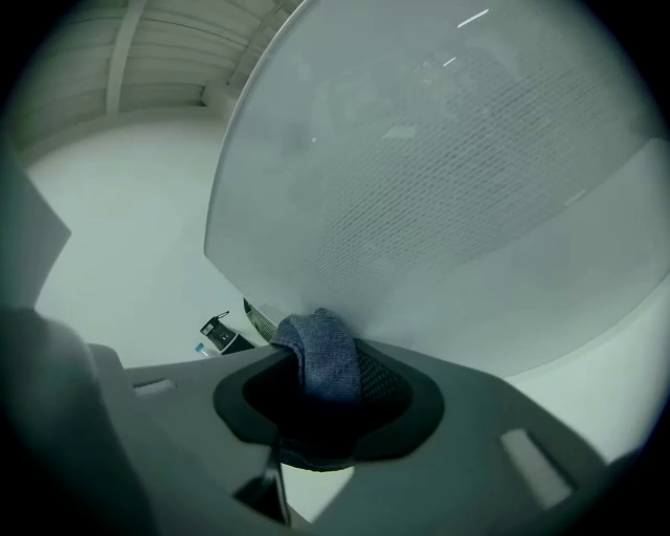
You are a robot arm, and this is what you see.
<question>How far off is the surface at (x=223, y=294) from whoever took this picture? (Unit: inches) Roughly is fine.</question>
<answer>about 22 in</answer>
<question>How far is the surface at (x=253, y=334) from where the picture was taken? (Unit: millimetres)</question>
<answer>about 562 mm</answer>
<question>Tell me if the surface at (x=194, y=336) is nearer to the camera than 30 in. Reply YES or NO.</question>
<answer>YES</answer>
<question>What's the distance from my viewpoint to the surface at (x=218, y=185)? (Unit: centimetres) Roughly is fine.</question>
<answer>about 8 cm</answer>
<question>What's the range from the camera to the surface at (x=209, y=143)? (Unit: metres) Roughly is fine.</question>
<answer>about 0.80 m</answer>
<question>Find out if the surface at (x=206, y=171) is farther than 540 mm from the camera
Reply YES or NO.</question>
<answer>YES</answer>
